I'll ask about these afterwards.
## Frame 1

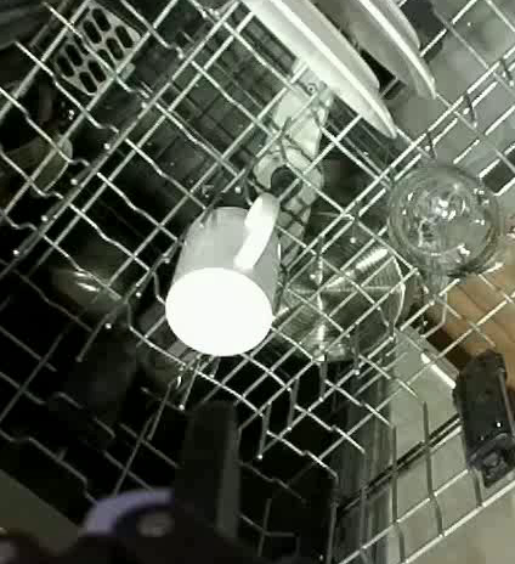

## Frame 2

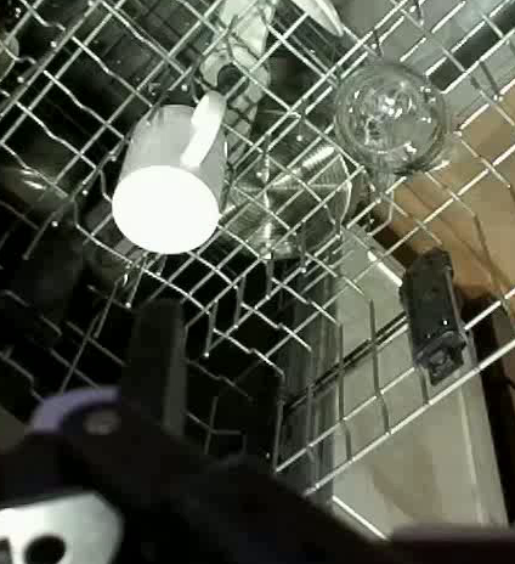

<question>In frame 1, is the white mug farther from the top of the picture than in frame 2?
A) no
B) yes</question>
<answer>B) yes</answer>
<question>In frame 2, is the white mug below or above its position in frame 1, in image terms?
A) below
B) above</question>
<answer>B) above</answer>
